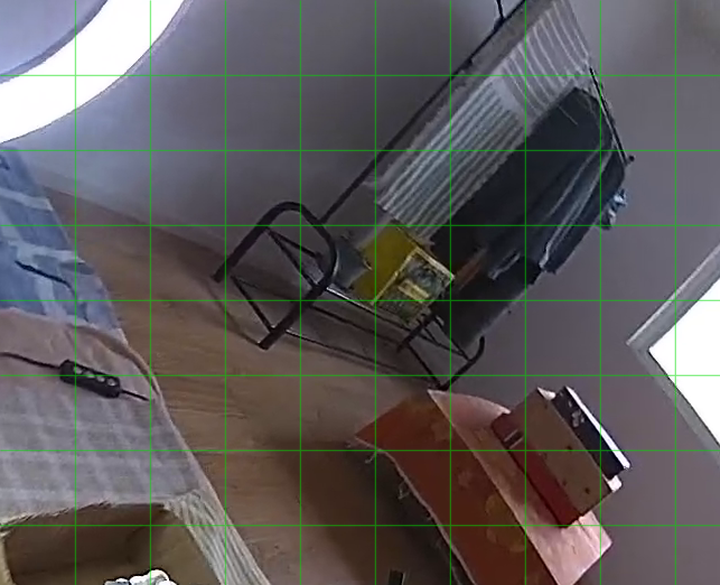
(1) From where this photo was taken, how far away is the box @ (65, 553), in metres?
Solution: Roughly 0.42 m.
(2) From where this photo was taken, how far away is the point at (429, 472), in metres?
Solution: 1.83 m.
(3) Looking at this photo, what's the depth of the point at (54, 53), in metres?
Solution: 0.32 m, roughly.
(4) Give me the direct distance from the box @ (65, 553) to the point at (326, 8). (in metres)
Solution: Around 1.91 m, point to point.
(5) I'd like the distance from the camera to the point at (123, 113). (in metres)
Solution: Roughly 1.84 m.
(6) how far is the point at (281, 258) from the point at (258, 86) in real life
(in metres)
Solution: It's about 0.74 m.
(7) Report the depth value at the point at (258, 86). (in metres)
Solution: The point at (258, 86) sits about 2.07 m away.
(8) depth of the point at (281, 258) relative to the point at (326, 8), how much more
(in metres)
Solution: 0.60 m more distance.
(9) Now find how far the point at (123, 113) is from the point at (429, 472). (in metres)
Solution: About 1.30 m, straight-line.
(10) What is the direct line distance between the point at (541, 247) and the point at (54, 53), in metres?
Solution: Around 2.30 m, point to point.
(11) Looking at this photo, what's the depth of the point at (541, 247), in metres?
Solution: Somewhere near 2.47 m.
